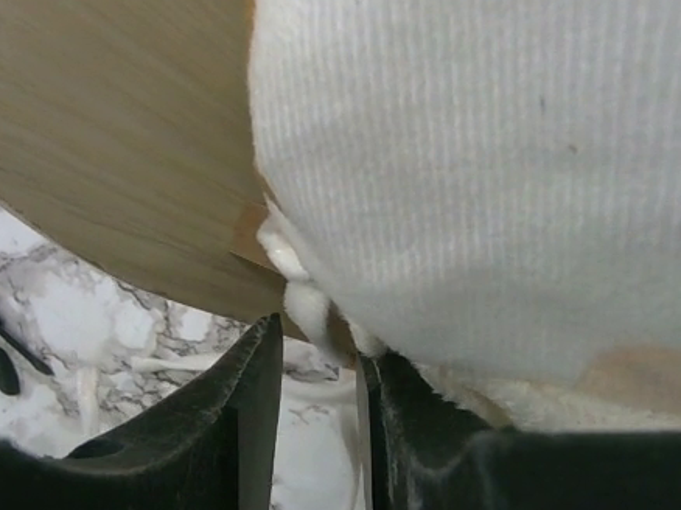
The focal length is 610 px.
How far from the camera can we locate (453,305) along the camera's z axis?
76 millimetres

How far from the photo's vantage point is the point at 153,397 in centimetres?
30.5

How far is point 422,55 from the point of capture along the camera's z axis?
0.201 feet

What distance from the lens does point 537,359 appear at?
0.246ft

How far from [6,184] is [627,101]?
0.091 metres

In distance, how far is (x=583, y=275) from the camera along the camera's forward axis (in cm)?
6.4

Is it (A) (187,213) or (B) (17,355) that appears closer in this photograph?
(A) (187,213)

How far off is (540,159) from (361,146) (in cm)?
2.0

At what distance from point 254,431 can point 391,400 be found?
0.103 feet

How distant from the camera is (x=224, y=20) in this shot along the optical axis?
0.388ft

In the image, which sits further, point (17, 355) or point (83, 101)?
point (17, 355)

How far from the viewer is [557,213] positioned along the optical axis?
6.2 centimetres

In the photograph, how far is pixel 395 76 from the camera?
6.4cm

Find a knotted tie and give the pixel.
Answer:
[300,294]

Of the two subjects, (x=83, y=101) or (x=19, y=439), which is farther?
(x=19, y=439)

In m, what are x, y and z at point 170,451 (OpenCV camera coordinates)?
(-0.020, 0.023, 0.072)

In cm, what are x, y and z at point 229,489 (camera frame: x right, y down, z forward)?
(-1.6, 3.4, 8.9)
